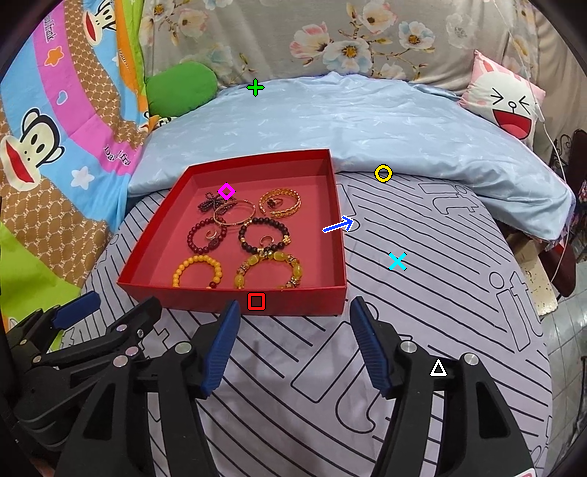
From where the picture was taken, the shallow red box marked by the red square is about 18.2 centimeters away.
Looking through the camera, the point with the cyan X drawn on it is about 22.7 centimeters away.
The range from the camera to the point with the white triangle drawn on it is 6.3 centimeters.
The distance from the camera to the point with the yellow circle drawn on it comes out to 33.9 centimeters.
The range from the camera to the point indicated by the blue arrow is 27.5 centimeters.
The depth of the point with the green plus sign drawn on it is 79.3 centimeters.
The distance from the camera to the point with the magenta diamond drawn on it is 35.2 centimeters.
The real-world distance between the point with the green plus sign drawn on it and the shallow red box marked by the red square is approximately 96.2 centimeters.
